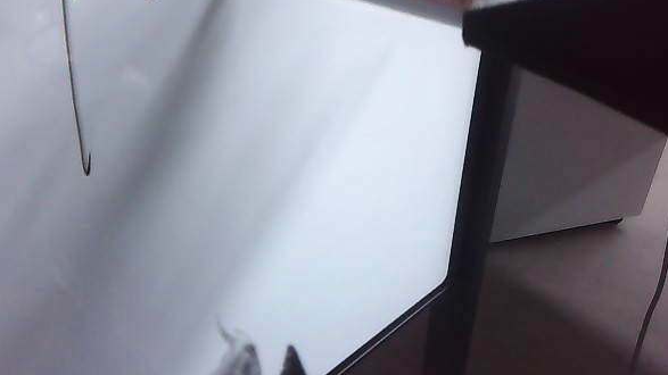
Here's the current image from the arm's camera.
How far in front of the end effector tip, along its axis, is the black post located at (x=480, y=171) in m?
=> about 0.297 m
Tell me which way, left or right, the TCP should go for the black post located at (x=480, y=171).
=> right
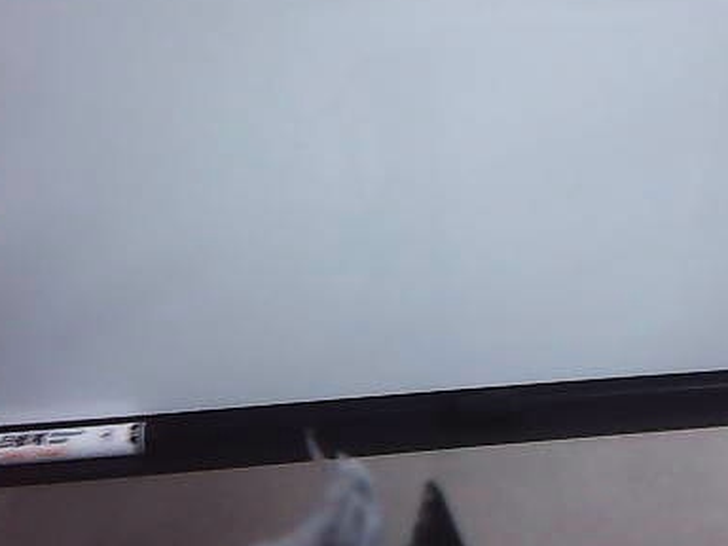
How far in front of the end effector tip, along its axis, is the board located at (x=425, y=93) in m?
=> about 0.280 m
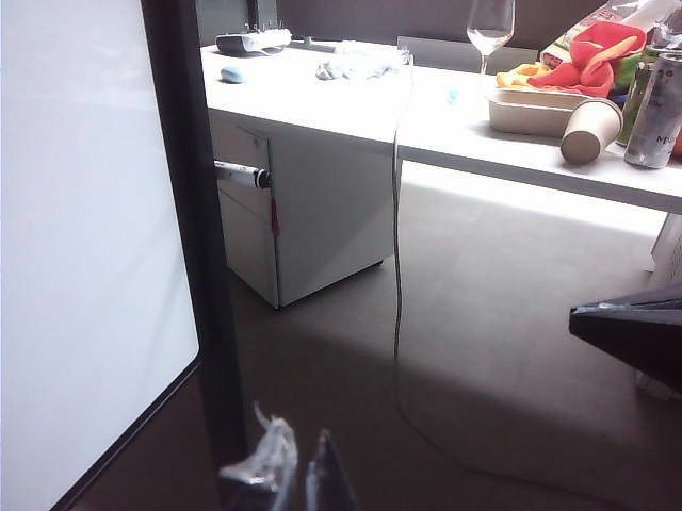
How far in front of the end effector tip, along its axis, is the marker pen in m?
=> about 0.317 m
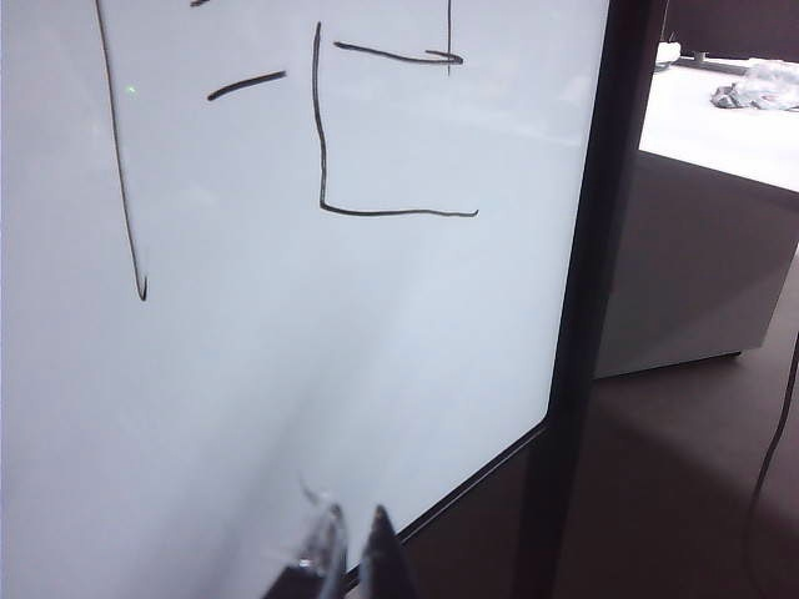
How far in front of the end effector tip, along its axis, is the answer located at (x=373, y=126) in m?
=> about 0.179 m
